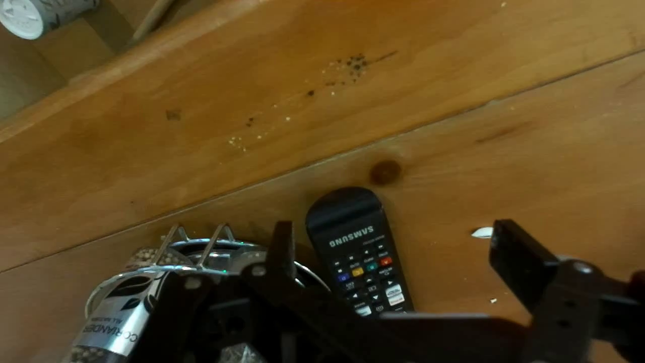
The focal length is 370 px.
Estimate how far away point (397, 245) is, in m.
0.24
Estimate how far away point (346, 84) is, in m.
0.17
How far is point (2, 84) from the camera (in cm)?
40.7
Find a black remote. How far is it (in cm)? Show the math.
Pixel: (359, 247)
Edges: (322, 265), (394, 244)
Size in the image = sqrt((394 - 322)**2 + (265 - 244)**2) = 75 px
True size ~ 4.4 cm
Depth = focal length * true size / size in the image = 370 * 4.4 / 75 = 21.7 cm
